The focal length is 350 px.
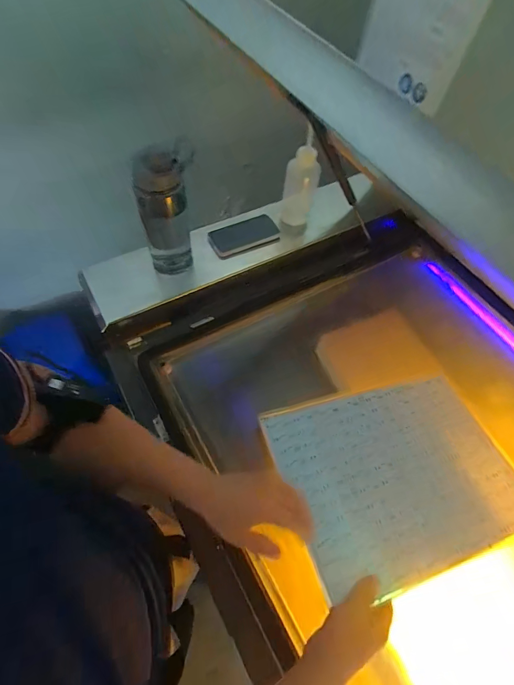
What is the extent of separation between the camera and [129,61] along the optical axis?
1.423ft

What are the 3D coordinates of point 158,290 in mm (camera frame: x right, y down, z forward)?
(-205, -107, 717)

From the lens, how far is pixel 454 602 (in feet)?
2.61

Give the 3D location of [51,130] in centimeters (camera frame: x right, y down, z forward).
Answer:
(-38.2, -39.4, 64.3)

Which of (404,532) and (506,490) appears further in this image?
(506,490)

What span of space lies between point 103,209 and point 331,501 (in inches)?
33.28

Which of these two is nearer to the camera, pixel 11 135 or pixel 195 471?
pixel 195 471

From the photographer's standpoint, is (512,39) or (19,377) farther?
(512,39)

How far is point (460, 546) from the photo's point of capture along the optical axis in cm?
50.7

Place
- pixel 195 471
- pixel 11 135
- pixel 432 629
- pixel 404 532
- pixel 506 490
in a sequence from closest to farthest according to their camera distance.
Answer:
1. pixel 195 471
2. pixel 404 532
3. pixel 506 490
4. pixel 11 135
5. pixel 432 629

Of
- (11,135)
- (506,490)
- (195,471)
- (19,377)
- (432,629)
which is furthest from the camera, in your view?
(432,629)

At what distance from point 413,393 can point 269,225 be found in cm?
48.2

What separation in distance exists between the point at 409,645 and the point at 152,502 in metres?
0.78

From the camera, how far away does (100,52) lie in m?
0.42

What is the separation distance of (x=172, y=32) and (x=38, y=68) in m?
0.28

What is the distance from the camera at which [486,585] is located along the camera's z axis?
784 mm

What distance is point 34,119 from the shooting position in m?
0.62

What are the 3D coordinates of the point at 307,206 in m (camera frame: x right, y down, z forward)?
(0.125, -0.336, 0.856)

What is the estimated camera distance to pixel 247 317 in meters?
0.75

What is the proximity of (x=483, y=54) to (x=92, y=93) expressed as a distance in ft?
1.92

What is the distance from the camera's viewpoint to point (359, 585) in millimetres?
460

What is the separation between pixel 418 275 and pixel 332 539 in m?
0.66

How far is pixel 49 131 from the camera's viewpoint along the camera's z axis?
0.65 metres
